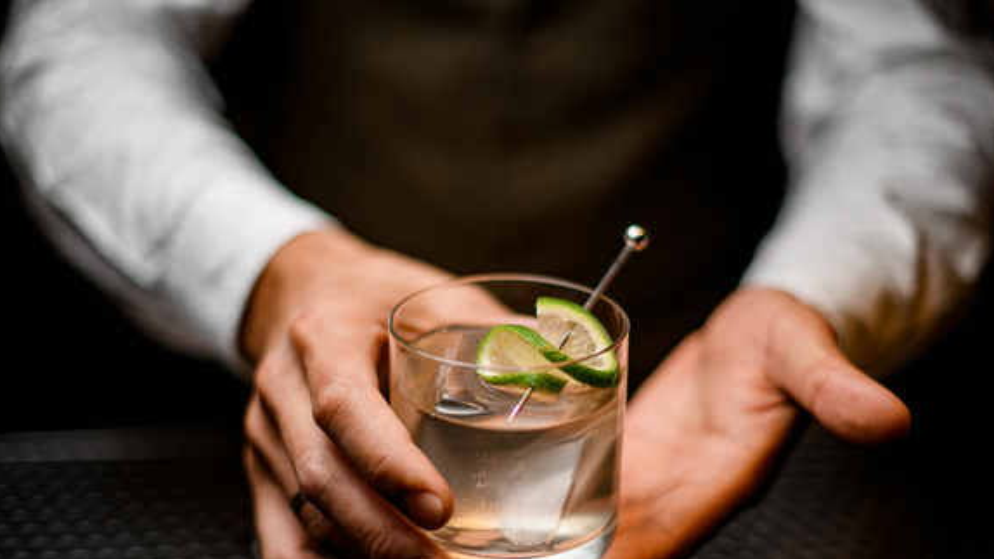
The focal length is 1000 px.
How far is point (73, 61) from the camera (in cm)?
54.7
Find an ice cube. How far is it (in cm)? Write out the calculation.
Position in the image: (537, 492)
Edges: (513, 542), (567, 440)
Size in the image = sqrt((567 - 513)**2 + (542 - 440)**2) = 115 px
Real size ~ 4.1 cm
Distance from the camera = focal length * real size / size in the image = 1000 * 4.1 / 115 = 35.7 cm
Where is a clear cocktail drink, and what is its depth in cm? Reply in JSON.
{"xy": [504, 457], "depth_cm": 34.6}
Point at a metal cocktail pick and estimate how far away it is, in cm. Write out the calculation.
Position in the image: (629, 248)
Edges: (508, 421), (641, 227)
Size in the image = sqrt((641 - 508)**2 + (421 - 227)**2) = 235 px
Real size ~ 8.7 cm
Distance from the camera = focal length * real size / size in the image = 1000 * 8.7 / 235 = 37.0 cm
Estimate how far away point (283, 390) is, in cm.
38.0
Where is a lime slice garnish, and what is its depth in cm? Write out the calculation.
Position in the image: (520, 357)
Edges: (482, 338), (565, 386)
Size in the image = sqrt((565 - 482)**2 + (386 - 338)**2) = 96 px
Real size ~ 3.2 cm
Distance from the camera = focal length * real size / size in the image = 1000 * 3.2 / 96 = 33.3 cm
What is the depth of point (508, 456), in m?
0.346
